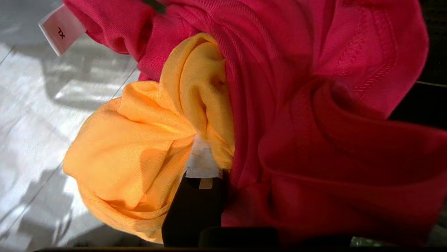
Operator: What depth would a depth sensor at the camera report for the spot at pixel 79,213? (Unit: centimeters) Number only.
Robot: 62.9
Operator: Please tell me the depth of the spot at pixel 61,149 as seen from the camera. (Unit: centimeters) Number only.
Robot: 63.1
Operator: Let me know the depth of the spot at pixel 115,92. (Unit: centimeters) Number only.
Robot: 64.2
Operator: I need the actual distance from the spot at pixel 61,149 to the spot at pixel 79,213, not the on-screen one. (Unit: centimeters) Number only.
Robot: 18.5
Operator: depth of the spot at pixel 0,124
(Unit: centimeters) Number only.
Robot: 62.2
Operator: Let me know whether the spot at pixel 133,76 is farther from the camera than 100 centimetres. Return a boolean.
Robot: false
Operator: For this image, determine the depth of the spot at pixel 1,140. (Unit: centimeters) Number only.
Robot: 62.2
